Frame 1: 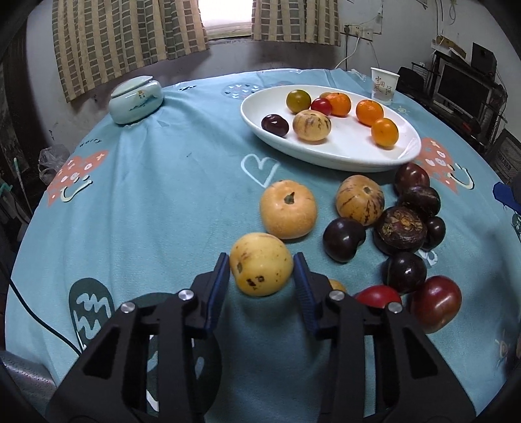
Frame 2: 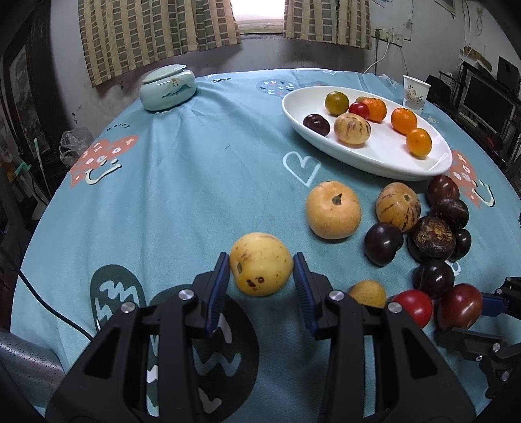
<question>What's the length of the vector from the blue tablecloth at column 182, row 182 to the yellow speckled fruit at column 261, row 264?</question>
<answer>Approx. 0.133 meters.</answer>
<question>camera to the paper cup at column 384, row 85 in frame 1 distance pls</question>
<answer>Approx. 0.323 meters.</answer>
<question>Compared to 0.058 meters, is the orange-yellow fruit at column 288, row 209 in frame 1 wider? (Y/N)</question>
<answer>N.</answer>
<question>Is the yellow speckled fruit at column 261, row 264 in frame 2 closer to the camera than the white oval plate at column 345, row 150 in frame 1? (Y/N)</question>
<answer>Y.</answer>
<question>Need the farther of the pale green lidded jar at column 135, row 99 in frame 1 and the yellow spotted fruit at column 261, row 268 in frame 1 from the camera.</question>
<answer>The pale green lidded jar.</answer>
